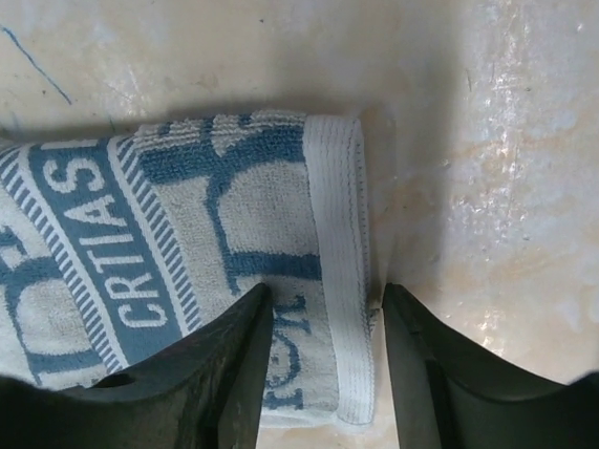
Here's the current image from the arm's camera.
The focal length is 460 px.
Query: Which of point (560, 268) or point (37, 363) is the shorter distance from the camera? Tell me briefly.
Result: It's point (560, 268).
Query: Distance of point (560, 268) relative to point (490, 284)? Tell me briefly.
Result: About 2.2 cm, straight-line.
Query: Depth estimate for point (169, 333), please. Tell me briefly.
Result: Somewhere near 16.2 cm.
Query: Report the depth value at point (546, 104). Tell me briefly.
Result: 11.1 cm, roughly.
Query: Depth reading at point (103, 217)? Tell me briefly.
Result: 14.0 cm from the camera.
